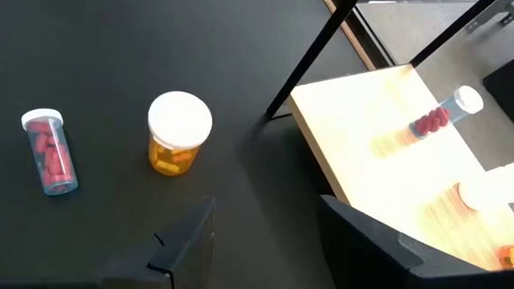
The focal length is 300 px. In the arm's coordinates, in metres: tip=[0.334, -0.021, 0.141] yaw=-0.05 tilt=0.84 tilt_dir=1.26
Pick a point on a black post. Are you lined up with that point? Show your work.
Black post: pixel (337, 20)
Where the gripper would land if lowered vertically: (206, 263)
Error right in the image ≈ 0.064 m
Error up in the image ≈ 0.153 m
Image right, in the arm's axes = (cos(yaw), sin(yaw)) = (cos(-0.05), sin(-0.05)) = (0.999, -0.050)
Image up, in the arm's axes = (-sin(yaw), cos(yaw)) = (0.050, 0.999)
Move = error right × image right + error up × image up = 0.064 × (0.999, -0.050) + 0.153 × (0.050, 0.999) = (0.072, 0.150) m
New position = tip + move = (0.334, -0.021) + (0.072, 0.150) = (0.406, 0.129) m
Length of the move = √(0.072² + 0.150²) = 0.166 m
Lined up (within 0.02 m)? 0.166 ≥ 0.02, so no
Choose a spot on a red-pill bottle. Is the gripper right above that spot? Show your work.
Red-pill bottle: pixel (42, 119)
Where the gripper would land if lowered vertically: (206, 263)
Error right in the image ≈ -0.134 m
Error up in the image ≈ 0.094 m
Image right, in the arm's axes = (cos(yaw), sin(yaw)) = (cos(-0.05), sin(-0.05)) = (0.999, -0.050)
Image up, in the arm's axes = (-sin(yaw), cos(yaw)) = (0.050, 0.999)
Move = error right × image right + error up × image up = -0.134 × (0.999, -0.050) + 0.094 × (0.050, 0.999) = (-0.129, 0.101) m
New position = tip + move = (0.334, -0.021) + (-0.129, 0.101) = (0.205, 0.080) m
Length of the move = √((-0.129)² + 0.101²) = 0.164 m
Lined up (within 0.02 m)? 0.164 ≥ 0.02, so no
